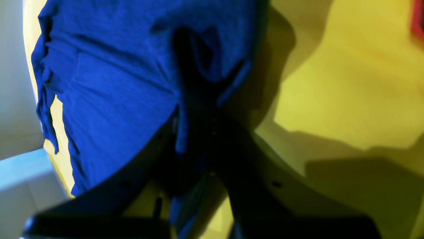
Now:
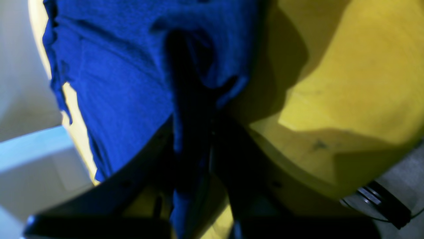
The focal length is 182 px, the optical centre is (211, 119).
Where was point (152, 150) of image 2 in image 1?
on the gripper
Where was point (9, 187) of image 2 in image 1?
out of view
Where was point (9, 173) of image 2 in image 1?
out of view
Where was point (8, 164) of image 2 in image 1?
out of view
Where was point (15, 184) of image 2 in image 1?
out of view
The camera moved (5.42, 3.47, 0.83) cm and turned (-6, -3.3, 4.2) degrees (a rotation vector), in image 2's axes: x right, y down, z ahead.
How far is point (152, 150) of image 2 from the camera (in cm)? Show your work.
Match in image 1: it moves with the camera, so can't triangulate
Depth ≈ 7.6 cm
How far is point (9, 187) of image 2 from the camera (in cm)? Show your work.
Match in image 1: out of view, so can't triangulate
Depth ≈ 63.3 cm
